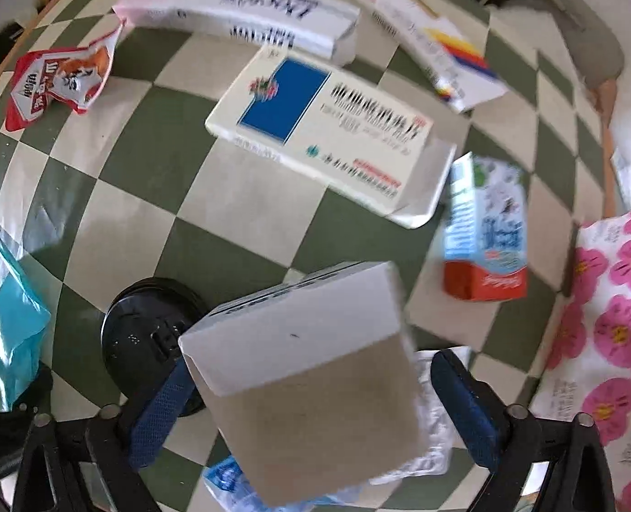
> From the viewpoint of this shot, is the spot at pixel (396, 90) under 30 cm away? True or false?
True
> Guess how far the spot at pixel (533, 247) is from the lens. (Unit: centimeters)
The z-distance from the camera to the spot at pixel (533, 247) is 16.6 cm.
> Given 30 cm, is the spot at pixel (112, 73) nearer the camera than that? True or false?
True
> What's the distance to the spot at pixel (205, 295) from the camera position? (Unit: centimeters)
The spot at pixel (205, 295) has a depth from the camera of 14.8 cm.
> Range to the spot at pixel (211, 190)? (Unit: centimeters)
Seen from the camera, the spot at pixel (211, 190) lies at a depth of 14.8 cm.
> What's the distance to the spot at pixel (442, 98) from the camera position? (Unit: centimeters)
The distance from the camera to the spot at pixel (442, 98) is 16.0 cm.
> what is distance of the spot at pixel (466, 301) to the camera
(Unit: centimeters)
The z-distance from the camera to the spot at pixel (466, 301) is 16.1 cm.
